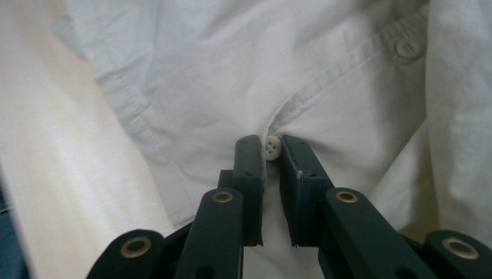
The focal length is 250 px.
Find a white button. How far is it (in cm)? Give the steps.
Position in the image: (409, 47)
Edges: (396, 48), (421, 48)
Size in pixels = 421 - 396 = 25 px
Actual size ≈ 1.2 cm
Distance = focal length × actual size / size in pixels = 250 × 1.2 / 25 = 12.0 cm
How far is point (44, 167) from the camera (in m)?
0.153
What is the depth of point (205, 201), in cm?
6.7
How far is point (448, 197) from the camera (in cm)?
9.6
